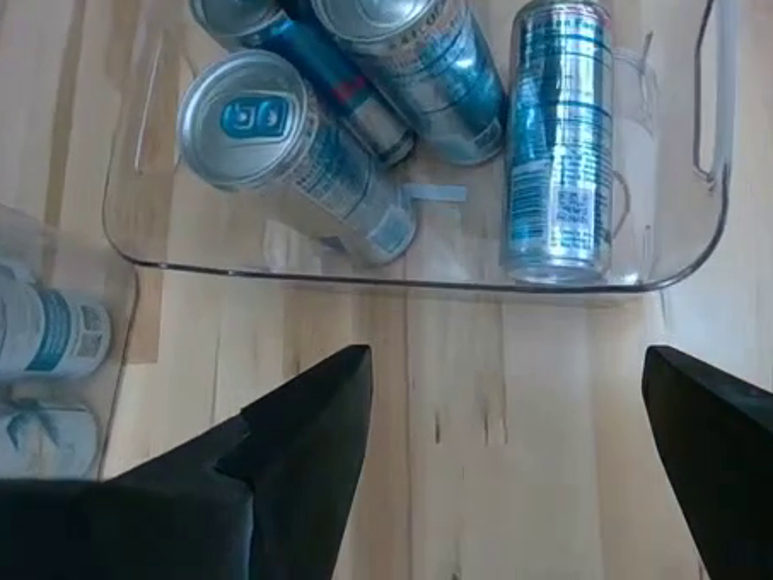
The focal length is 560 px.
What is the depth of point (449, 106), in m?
0.248
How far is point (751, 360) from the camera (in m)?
0.271
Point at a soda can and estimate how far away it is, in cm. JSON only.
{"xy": [391, 9], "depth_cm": 19.6}
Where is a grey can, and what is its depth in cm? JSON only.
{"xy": [263, 144], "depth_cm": 19.4}
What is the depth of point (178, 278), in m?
0.354
